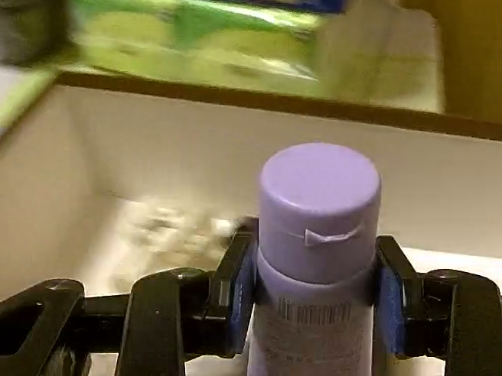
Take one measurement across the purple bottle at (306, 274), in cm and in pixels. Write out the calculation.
Actual size: about 2.5 cm
Edge pixels: (257, 272), (372, 277)
Apparent size = sqrt((372 - 257)^2 + (277 - 272)^2) = 115 px
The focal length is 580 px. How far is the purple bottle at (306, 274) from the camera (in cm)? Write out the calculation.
Depth = focal length * actual size / apparent size = 580 * 2.5 / 115 = 12.6 cm
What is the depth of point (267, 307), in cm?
12.4
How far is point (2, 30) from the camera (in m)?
0.520
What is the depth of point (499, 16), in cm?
63.3
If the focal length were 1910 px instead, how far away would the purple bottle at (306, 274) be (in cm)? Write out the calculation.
Depth = focal length * actual size / apparent size = 1910 * 2.5 / 115 = 41.5 cm
